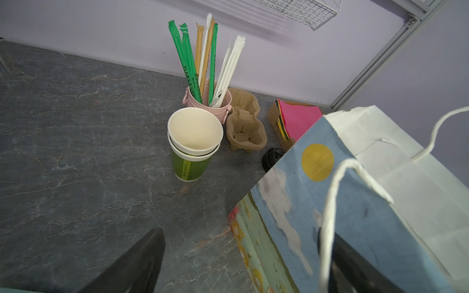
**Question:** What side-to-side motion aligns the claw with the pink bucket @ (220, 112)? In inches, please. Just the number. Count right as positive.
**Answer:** -1.2

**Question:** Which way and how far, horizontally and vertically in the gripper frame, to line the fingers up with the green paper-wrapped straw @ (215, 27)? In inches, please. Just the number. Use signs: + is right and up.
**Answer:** [-1.6, 5.4]

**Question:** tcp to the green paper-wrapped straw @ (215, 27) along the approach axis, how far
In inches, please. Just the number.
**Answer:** 13.5

